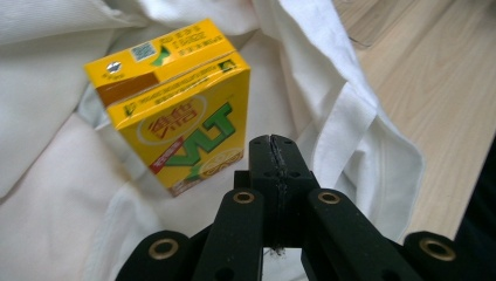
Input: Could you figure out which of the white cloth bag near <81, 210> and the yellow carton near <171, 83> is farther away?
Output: the white cloth bag
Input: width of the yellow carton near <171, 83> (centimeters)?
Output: about 6.1 cm
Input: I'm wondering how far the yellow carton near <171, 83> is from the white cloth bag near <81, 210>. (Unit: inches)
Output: about 3.8 in
